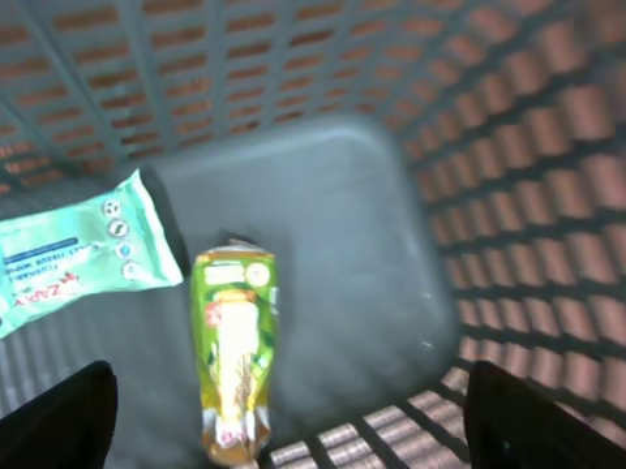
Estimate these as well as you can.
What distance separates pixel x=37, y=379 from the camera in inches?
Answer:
~11.2 inches
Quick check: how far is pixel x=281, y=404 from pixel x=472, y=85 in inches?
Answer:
~10.2 inches
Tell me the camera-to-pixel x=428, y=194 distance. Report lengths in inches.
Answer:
~13.6 inches
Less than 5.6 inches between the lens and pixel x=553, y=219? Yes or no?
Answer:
no
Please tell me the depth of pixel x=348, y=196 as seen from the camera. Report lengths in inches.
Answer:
~14.0 inches
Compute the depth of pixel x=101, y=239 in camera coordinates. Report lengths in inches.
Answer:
~11.1 inches
